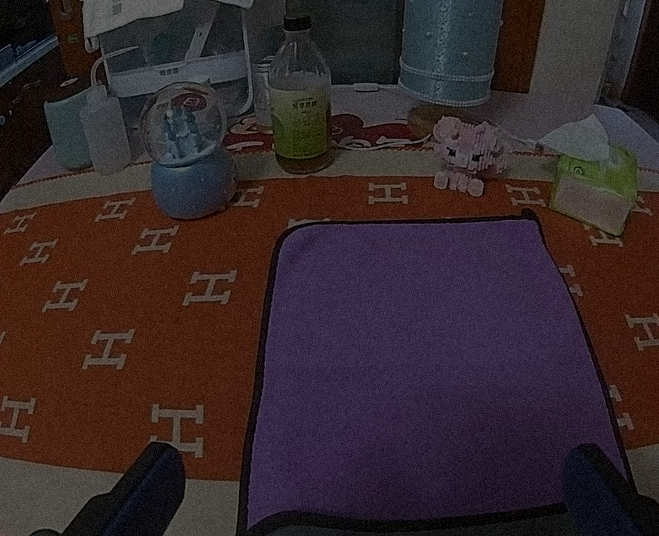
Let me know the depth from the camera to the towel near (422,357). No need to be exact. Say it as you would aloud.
Fourteen inches
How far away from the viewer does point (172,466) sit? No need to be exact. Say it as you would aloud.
Four inches
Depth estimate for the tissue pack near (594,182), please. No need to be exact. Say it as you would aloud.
Eighteen inches
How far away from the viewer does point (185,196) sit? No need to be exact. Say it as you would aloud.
Nineteen inches
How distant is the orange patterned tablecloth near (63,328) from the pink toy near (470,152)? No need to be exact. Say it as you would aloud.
Nineteen inches
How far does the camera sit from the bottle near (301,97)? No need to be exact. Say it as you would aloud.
Nineteen inches
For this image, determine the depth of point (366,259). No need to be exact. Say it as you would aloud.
Seventeen inches
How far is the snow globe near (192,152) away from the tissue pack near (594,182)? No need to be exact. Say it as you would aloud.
Eighteen inches
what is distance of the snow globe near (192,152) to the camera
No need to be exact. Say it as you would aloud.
Nineteen inches
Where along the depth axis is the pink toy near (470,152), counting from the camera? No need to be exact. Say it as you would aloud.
Twenty inches
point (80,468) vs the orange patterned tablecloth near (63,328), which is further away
The orange patterned tablecloth near (63,328)
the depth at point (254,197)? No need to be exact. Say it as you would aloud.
Twenty-one inches
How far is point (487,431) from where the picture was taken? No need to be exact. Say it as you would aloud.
Twelve inches
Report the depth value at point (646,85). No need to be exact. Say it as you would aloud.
One hundred one inches
